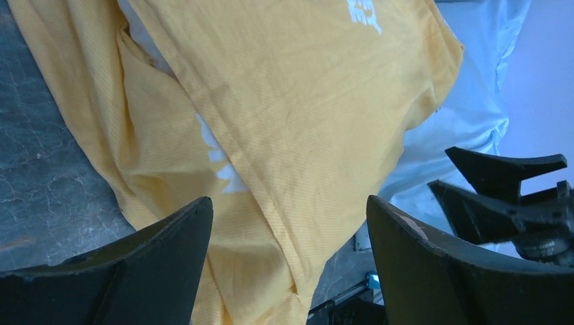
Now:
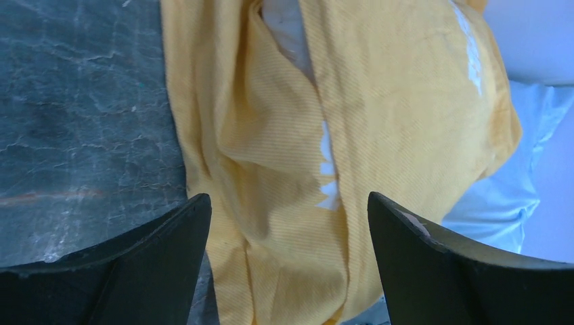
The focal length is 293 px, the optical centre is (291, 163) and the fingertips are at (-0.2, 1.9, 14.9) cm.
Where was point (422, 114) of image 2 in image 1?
[301, 76]
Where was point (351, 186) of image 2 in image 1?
[247, 164]
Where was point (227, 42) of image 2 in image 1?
[102, 68]
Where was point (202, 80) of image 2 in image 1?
[97, 110]
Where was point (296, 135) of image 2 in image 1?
[176, 134]
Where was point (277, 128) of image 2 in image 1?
[157, 134]
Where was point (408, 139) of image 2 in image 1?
[293, 101]
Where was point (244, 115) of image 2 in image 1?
[134, 131]
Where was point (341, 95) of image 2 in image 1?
[204, 84]
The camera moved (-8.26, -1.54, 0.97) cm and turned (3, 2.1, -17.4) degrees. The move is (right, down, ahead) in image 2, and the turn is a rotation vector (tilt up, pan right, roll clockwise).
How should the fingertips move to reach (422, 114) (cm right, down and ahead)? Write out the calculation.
In image 1: (301, 76)
Lens distortion: small
Corrected for the turn = (301, 76) rotated by (-3, -2.1, 17.4) degrees = (313, 98)
Shift in x = 313 - 422 = -109 px
Pixels from centre = 313 - 291 = 22 px
Depth = (focal length * move right - pixels from centre * move ahead) / shift = (293 * (-8.26) - 22 * 0.97) / (-109) = (-2420.18 - 21.34) / (-109) = -2441.52 / (-109) = 22.4 cm
Right of the camera = (x - centre x) * depth / focal length = (422 - 291) * 22.4 / 293 = 10.0 cm
Down from the camera = (y - centre y) * depth / focal length = (114 - 163) * 22.4 / 293 = -3.7 cm
Offset = (right, down, depth) - fingertips = (10.0, -3.7, 22.4) - (-0.2, 1.9, 14.9) = (10.2, -5.6, 7.5) cm
Between the fingers? no
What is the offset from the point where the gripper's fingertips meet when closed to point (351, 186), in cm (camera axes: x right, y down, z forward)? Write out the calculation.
In image 1: (247, 164)
Lens distortion: small
Corrected for the turn = (247, 164) rotated by (-3, -2.1, 17.4) degrees = (236, 164)
Shift in x = 236 - 351 = -115 px
Pixels from centre = 236 - 291 = -55 px
Depth = (focal length * move right - pixels from centre * move ahead) / shift = (293 * (-8.26) - (-55) * 0.97) / (-115) = (-2420.18 - (-53.35)) / (-115) = -2366.83 / (-115) = 20.6 cm
Right of the camera = (x - centre x) * depth / focal length = (351 - 291) * 20.6 / 293 = 4.2 cm
Down from the camera = (y - centre y) * depth / focal length = (186 - 163) * 20.6 / 293 = 1.6 cm
Offset = (right, down, depth) - fingertips = (4.2, 1.6, 20.6) - (-0.2, 1.9, 14.9) = (4.4, -0.3, 5.7) cm
Between the fingers? no
